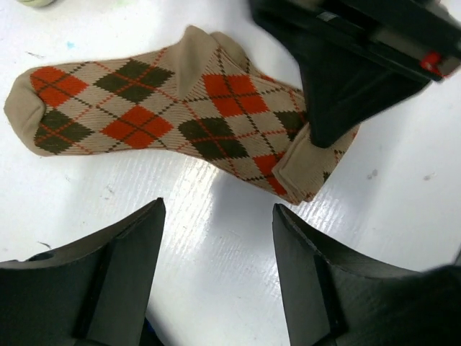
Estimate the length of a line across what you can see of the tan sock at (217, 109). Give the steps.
Real span ≈ 25.5 cm
Endpoints: (25, 73), (352, 135)
Span in pixels = √((352 - 25)² + (135 - 73)²) = 333 px
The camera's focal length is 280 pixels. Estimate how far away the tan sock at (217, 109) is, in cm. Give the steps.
Distance from the camera = focal length · real span / span in pixels = 280 · 25.5 / 333 = 21.4 cm
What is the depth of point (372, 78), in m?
0.150
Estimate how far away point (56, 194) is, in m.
0.244
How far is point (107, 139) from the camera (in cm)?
21.9
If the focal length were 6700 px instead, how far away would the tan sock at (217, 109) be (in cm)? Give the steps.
Distance from the camera = focal length · real span / span in pixels = 6700 · 25.5 / 333 = 513.1 cm
